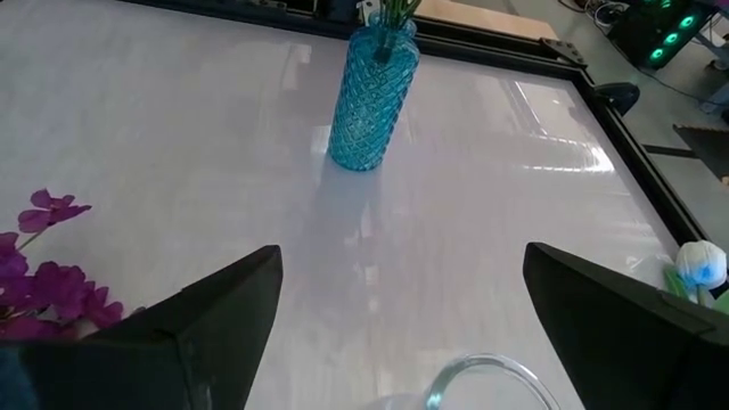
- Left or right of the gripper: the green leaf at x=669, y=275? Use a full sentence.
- In this image, the green leaf at x=669, y=275 sits on the gripper's right.
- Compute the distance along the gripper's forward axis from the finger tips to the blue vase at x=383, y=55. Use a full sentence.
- Measured along the approach axis, the fingertips are short of the blue vase at x=383, y=55 by 200 mm.
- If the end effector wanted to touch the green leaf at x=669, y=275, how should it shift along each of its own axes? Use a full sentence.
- The fingertips will meet the green leaf at x=669, y=275 after a gripper-frame move of 284 mm right, 132 mm down and 210 mm forward.
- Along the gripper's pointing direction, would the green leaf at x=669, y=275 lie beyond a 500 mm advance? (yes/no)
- No.
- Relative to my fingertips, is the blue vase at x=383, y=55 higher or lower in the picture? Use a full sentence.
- In the picture, the blue vase at x=383, y=55 appears higher than the fingertips.
